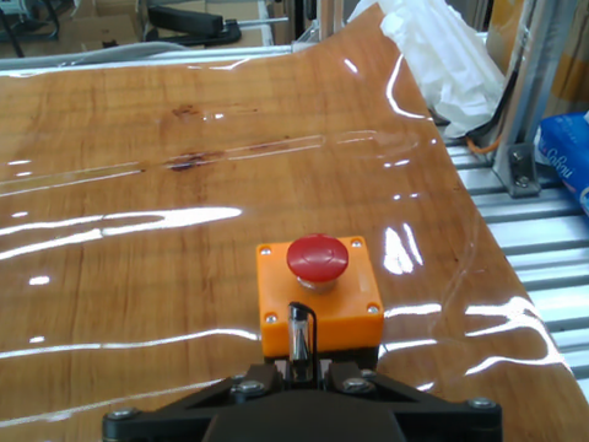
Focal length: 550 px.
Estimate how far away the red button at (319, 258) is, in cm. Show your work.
Actual size ≈ 3.8 cm
Endpoints: (287, 258), (347, 258)
Size in pixels = 347 - 287 = 60 px
Distance = focal length · actual size / size in pixels = 550 · 3.8 / 60 = 34.8 cm
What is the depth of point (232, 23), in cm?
183.0
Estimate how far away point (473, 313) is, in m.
0.424
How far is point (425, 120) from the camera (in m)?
0.609
